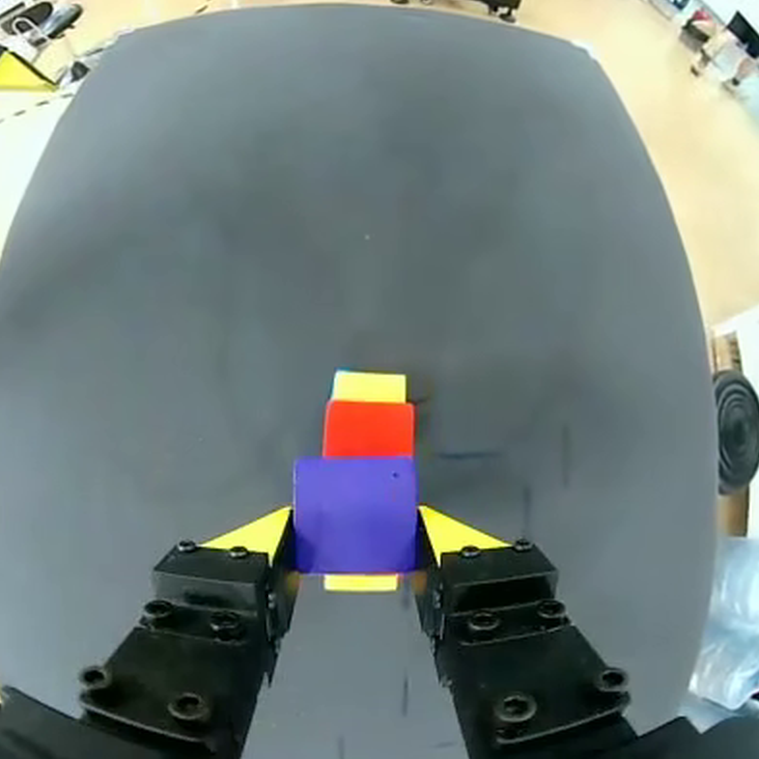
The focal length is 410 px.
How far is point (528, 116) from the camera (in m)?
0.335
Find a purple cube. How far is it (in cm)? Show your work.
Location: (354, 505)
Edge pixels: (294, 515), (416, 515)
Apparent span = 416 - 294 = 122 px
True span ≈ 2.9 cm
Distance from the camera = focal length · true span / apparent span = 410 · 2.9 / 122 = 9.7 cm
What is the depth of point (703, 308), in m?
1.183
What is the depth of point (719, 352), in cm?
110.4
